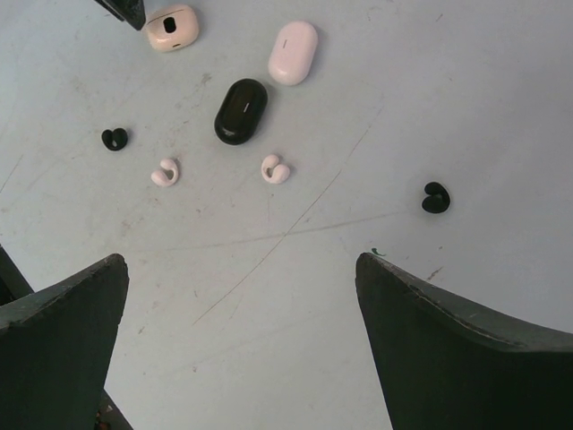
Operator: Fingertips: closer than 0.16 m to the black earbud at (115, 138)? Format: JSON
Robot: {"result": false}
